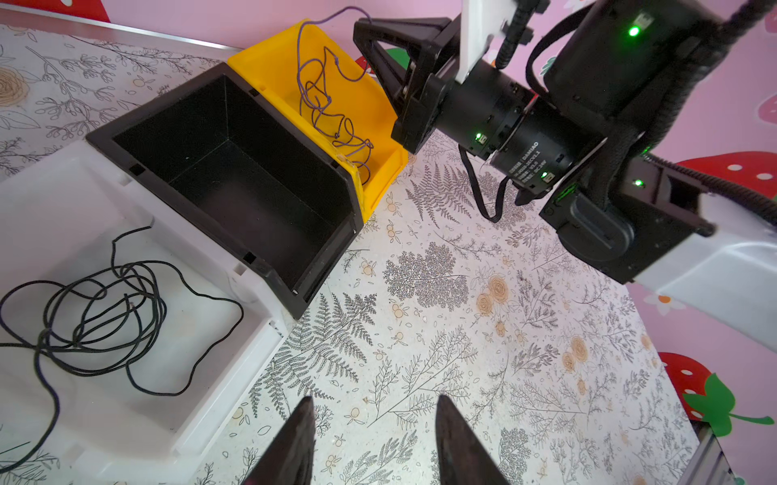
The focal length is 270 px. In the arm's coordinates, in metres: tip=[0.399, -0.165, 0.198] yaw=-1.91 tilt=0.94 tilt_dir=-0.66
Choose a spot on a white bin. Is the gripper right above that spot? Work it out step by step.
White bin: at (128, 435)
Going straight down, the gripper lands at: (293, 393)
Error right in the image ≈ -0.103 m
Error up in the image ≈ -0.018 m
Image right, in the arm's axes = (cos(yaw), sin(yaw)) = (cos(-1.91), sin(-1.91)) = (-0.333, -0.943)
Image up, in the arm's axes = (-sin(yaw), cos(yaw)) = (0.943, -0.333)
Move = error right × image right + error up × image up = -0.103 × (-0.333, -0.943) + (-0.018) × (0.943, -0.333) = (0.017, 0.103) m
New position = tip + move = (0.399, -0.165) + (0.017, 0.103) = (0.416, -0.062) m
Distance to move = √(0.017² + 0.103²) = 0.104 m
Lined up (within 0.02 m)? 0.104 ≥ 0.02, so no
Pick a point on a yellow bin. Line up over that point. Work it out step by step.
Yellow bin: at (265, 64)
Going straight down, the gripper lands at: (293, 393)
Error right in the image ≈ -0.068 m
Error up in the image ≈ 0.275 m
Image right, in the arm's axes = (cos(yaw), sin(yaw)) = (cos(-1.91), sin(-1.91)) = (-0.333, -0.943)
Image up, in the arm's axes = (-sin(yaw), cos(yaw)) = (0.943, -0.333)
Move = error right × image right + error up × image up = -0.068 × (-0.333, -0.943) + 0.275 × (0.943, -0.333) = (0.282, -0.027) m
New position = tip + move = (0.399, -0.165) + (0.282, -0.027) = (0.681, -0.192) m
Distance to move = √(0.282² + (-0.027)²) = 0.283 m
Lined up already (within 0.02 m)? 0.283 ≥ 0.02, so no
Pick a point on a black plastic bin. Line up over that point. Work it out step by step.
Black plastic bin: at (206, 145)
Going straight down, the gripper lands at: (293, 393)
Error right in the image ≈ -0.111 m
Error up in the image ≈ 0.212 m
Image right, in the arm's axes = (cos(yaw), sin(yaw)) = (cos(-1.91), sin(-1.91)) = (-0.333, -0.943)
Image up, in the arm's axes = (-sin(yaw), cos(yaw)) = (0.943, -0.333)
Move = error right × image right + error up × image up = -0.111 × (-0.333, -0.943) + 0.212 × (0.943, -0.333) = (0.237, 0.034) m
New position = tip + move = (0.399, -0.165) + (0.237, 0.034) = (0.636, -0.131) m
Distance to move = √(0.237² + 0.034²) = 0.239 m
Lined up already (within 0.02 m)? 0.239 ≥ 0.02, so no
